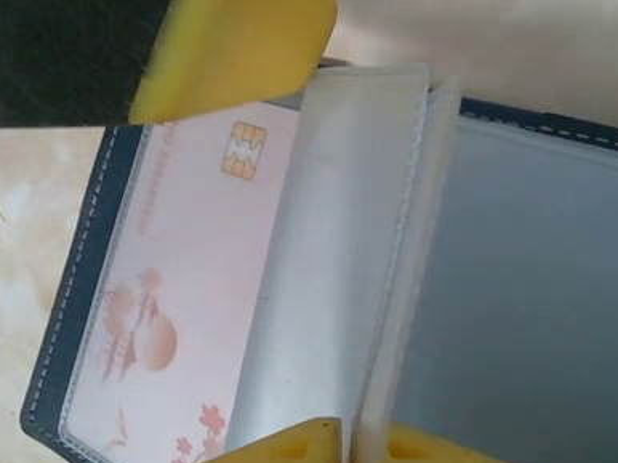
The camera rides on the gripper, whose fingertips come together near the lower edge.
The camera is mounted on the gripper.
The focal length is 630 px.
Operator: With 30 millimetres more along my pointing direction, would I still be short of the card near <178, 282>? Return a boolean.
Robot: true
Operator: From the jaws, how far left or right is the card near <178, 282>?
Robot: 37 millimetres left.
